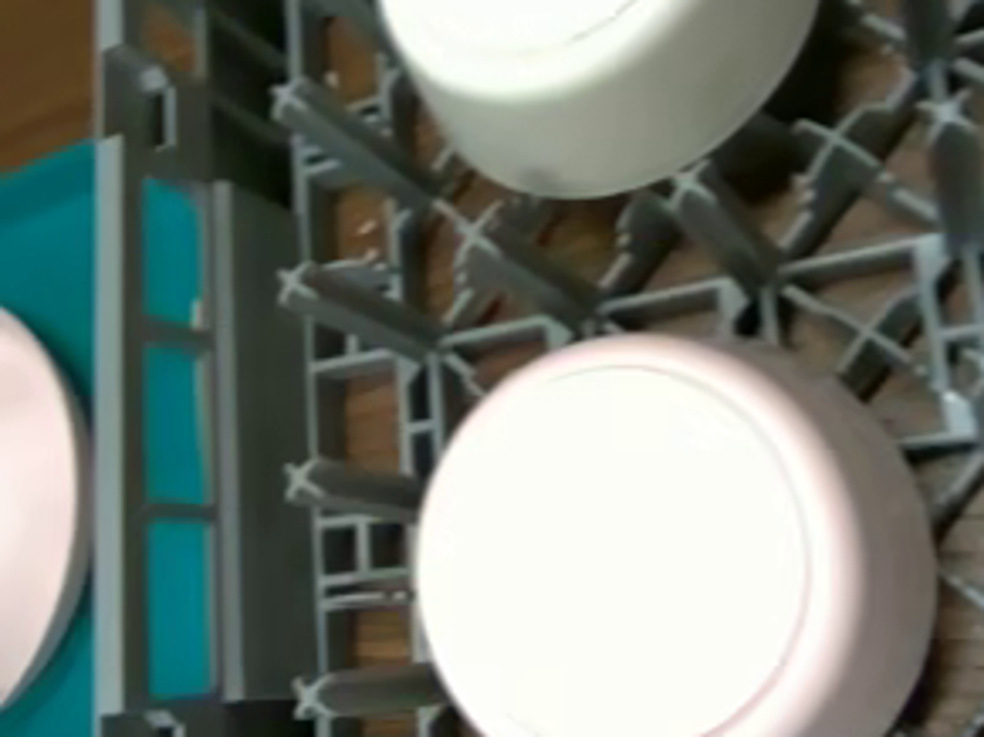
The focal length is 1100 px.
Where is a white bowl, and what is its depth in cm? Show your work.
Location: (674, 542)
Edges: (421, 549), (932, 608)
Span in the image = sqrt((932 - 421)^2 + (608 - 549)^2) = 514 px
True span: about 10.8 cm
Depth = focal length * true span / span in the image = 1100 * 10.8 / 514 = 23.1 cm
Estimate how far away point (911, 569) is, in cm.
22.3
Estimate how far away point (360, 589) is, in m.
0.35
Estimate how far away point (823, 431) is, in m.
0.22
